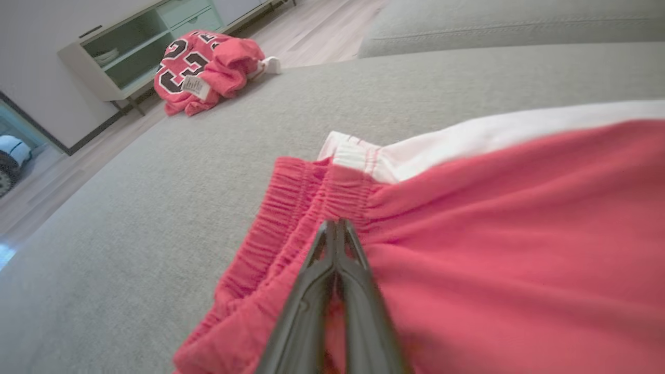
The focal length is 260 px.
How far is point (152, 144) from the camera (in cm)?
32.6
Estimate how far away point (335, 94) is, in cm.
24.3
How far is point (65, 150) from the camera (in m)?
1.641
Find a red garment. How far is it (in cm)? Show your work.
Pixel: (193, 52)
Edges: (156, 91), (256, 43)
Span in pixels = sqrt((256 - 156)^2 + (91 - 43)^2) = 111 px
Physical span: about 16.4 cm
Depth = focal length * physical span / span in pixels = 260 * 16.4 / 111 = 38.4 cm
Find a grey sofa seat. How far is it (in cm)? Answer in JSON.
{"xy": [421, 25], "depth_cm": 40.1}
